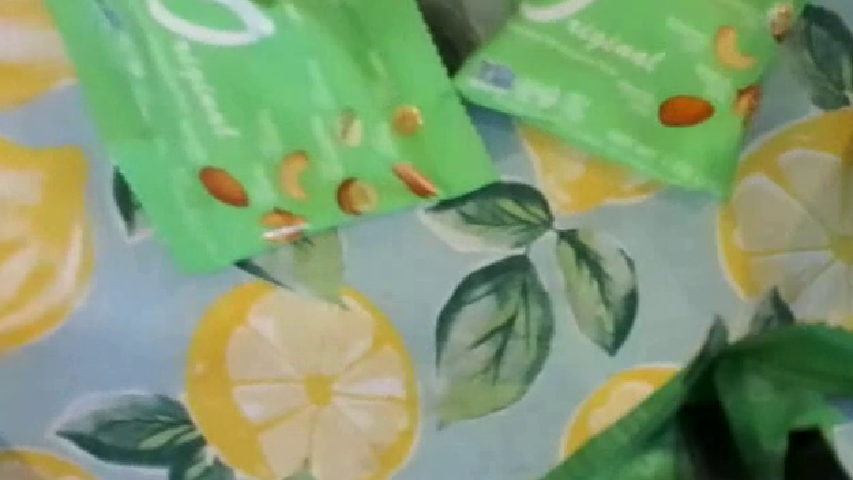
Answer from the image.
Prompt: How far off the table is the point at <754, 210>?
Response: 0.0 centimetres

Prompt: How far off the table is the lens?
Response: 29.6 centimetres

